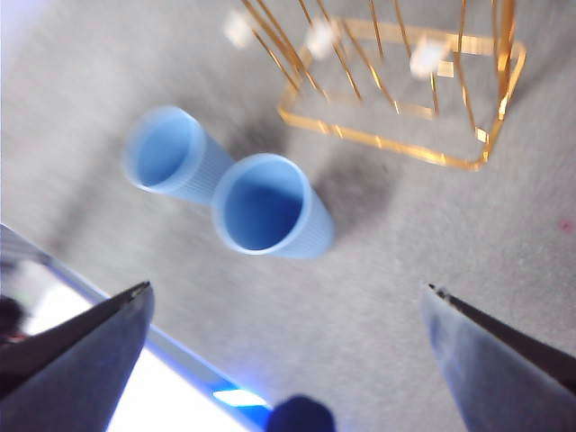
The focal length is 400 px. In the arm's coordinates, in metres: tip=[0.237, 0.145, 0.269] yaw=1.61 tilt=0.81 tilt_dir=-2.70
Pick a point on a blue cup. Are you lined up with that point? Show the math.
Blue cup: pixel (266, 207)
Spot straight below the gripper: (403, 341)
Gap right in the image ≈ -0.109 m
Gap up in the image ≈ 0.119 m
Image right, in the arm's axes = (cos(yaw), sin(yaw)) = (cos(1.61), sin(1.61)) = (-0.039, 0.999)
Image up, in the arm's axes = (-sin(yaw), cos(yaw)) = (-0.999, -0.039)
Move = gap right × image right + gap up × image up = -0.109 × (-0.039, 0.999) + 0.119 × (-0.999, -0.039) = (-0.115, -0.114) m
Target = tip + move = (0.237, 0.145) + (-0.115, -0.114) = (0.122, 0.031) m
Length of the move = √((-0.115)² + (-0.114)²) = 0.162 m
Lined up (within 0.02 m)? 0.162 ≥ 0.02, so no
